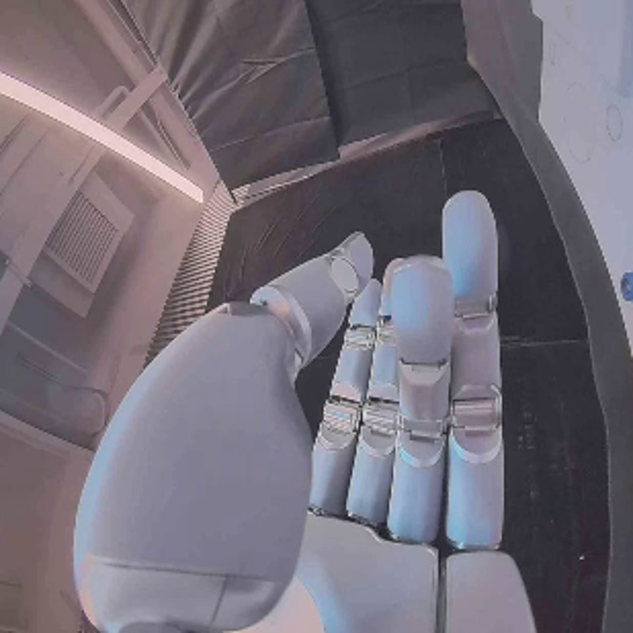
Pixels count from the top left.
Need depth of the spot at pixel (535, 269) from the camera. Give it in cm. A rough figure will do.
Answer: That's 65 centimeters.
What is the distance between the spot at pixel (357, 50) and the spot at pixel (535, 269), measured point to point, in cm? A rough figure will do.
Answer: Straight line: 76 centimeters.
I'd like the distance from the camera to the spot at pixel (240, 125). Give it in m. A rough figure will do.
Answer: It's 1.04 meters away.
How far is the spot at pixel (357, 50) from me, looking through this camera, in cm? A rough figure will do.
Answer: About 79 centimeters.
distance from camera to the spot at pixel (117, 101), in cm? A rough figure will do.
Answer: The spot at pixel (117, 101) sits about 149 centimeters away.
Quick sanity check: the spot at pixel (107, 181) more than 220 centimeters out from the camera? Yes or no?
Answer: no
